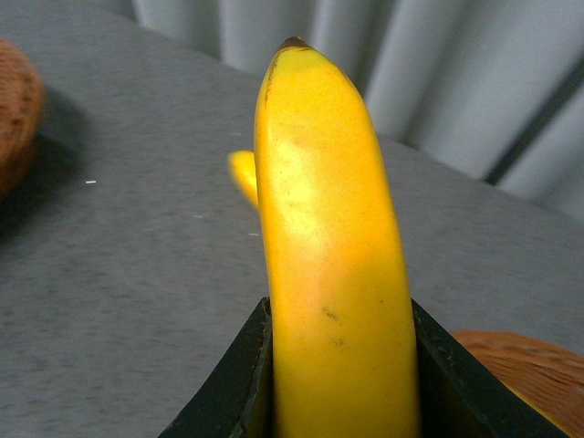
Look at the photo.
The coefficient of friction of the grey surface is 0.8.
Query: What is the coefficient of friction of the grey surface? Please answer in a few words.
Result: It is 0.8.
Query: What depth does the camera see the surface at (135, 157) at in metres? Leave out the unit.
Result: 0.355
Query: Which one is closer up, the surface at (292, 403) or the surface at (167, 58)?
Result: surface at (292, 403)
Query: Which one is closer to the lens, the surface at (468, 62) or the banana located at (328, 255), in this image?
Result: banana located at (328, 255)
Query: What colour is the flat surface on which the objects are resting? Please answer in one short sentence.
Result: The surface is dark grey.
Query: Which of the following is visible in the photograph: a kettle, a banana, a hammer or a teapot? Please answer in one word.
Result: Banana
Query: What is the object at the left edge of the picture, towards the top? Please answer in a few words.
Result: A brown, rounded basket or bowl
